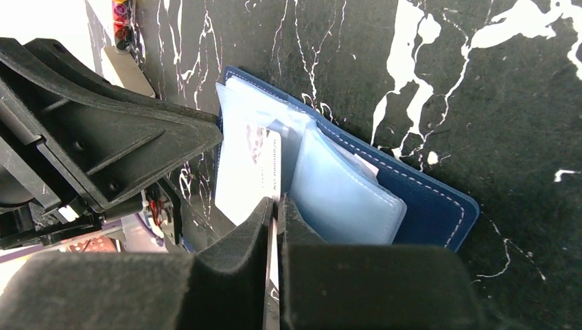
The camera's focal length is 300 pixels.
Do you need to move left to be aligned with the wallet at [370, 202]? No
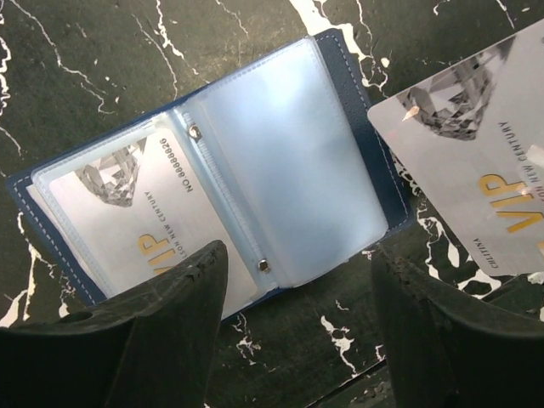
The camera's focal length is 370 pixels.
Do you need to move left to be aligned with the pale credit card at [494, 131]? No
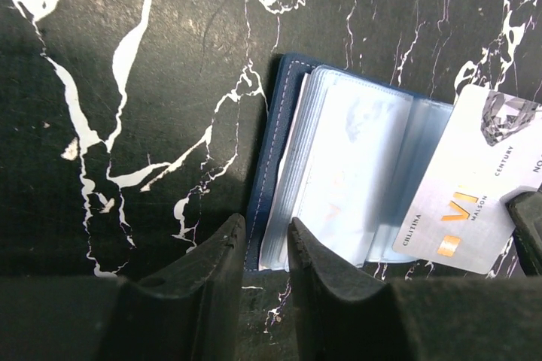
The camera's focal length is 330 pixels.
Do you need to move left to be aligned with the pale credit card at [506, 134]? No
